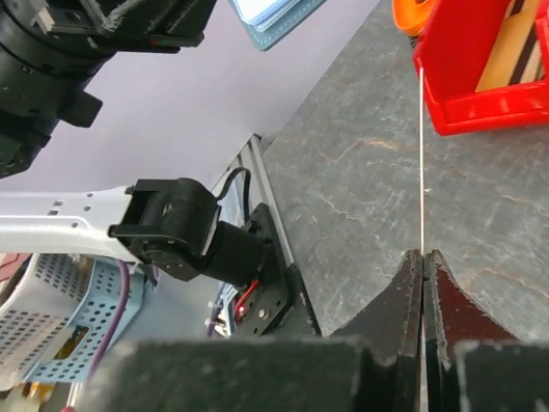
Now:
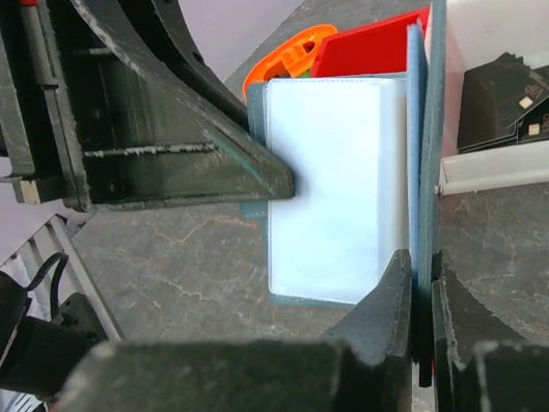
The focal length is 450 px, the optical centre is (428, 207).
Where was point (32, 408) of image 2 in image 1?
[234, 294]
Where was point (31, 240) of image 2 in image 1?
[239, 155]
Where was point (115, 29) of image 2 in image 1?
out of view
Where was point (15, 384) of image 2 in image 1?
[217, 272]
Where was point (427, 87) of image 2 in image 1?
moved
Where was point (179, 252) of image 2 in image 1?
[333, 172]
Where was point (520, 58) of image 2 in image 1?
out of view
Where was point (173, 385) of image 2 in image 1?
on the gripper
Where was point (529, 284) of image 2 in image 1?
out of view
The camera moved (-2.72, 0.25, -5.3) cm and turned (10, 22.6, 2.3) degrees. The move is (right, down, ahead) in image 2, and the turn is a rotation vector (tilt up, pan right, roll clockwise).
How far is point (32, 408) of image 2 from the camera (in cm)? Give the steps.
In image 1: (234, 294)
Lens distortion: small
Corrected for the turn = (234, 294) rotated by (-10, -22.6, -2.3) degrees = (-55, 441)
Parallax in x = -55 - 32 = -87 px
Pixels from centre = -55 - 428 = -483 px
Depth = (focal length * move right - pixels from centre * move ahead) / parallax = (450 * (-2.72) - (-483) * (-5.3)) / (-87) = (-1224 - 2559.9) / (-87) = -3783.9 / (-87) = 43.5 cm
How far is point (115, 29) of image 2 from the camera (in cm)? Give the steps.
In image 1: out of view, so can't triangulate
Depth by eye ~ 16.9 cm
